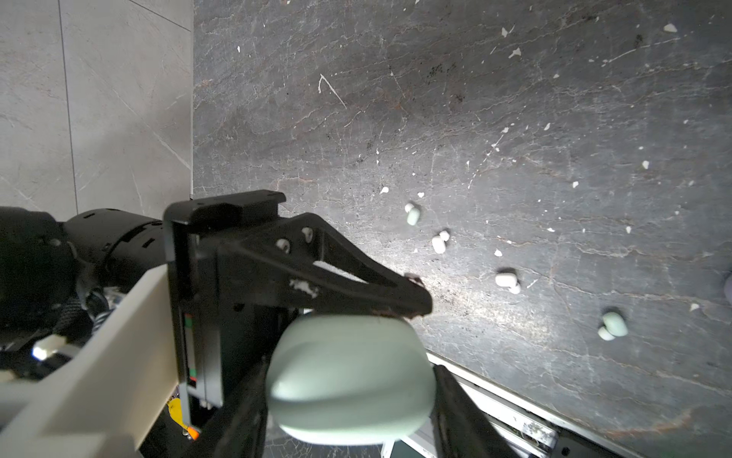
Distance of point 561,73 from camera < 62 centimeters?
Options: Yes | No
Yes
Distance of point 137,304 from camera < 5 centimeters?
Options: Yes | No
No
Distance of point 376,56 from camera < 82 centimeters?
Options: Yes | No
Yes
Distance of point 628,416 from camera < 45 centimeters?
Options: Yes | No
Yes
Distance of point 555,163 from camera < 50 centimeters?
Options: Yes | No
Yes
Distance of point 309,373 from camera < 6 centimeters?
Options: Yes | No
No
